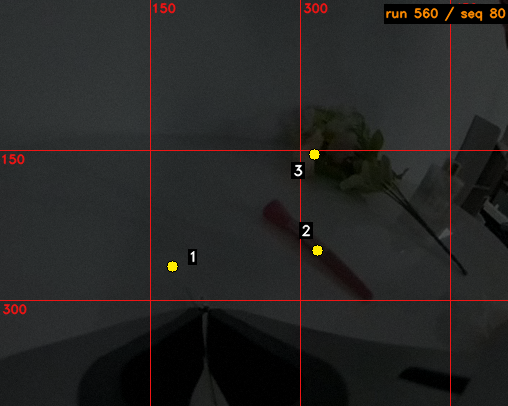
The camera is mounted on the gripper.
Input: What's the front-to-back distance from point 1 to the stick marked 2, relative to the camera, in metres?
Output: about 0.049 m
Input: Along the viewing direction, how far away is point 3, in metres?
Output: about 0.314 m
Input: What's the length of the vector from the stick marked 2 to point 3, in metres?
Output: about 0.170 m
